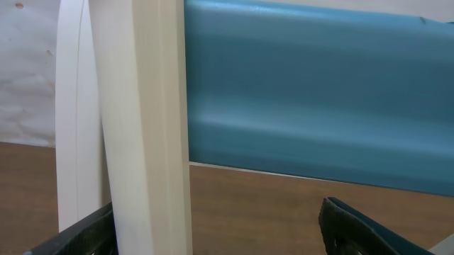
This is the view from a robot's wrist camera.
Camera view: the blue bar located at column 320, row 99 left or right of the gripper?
right

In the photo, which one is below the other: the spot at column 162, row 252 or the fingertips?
the spot at column 162, row 252

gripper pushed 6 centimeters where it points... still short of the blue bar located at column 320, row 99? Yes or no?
no

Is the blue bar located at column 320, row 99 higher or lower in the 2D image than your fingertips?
higher

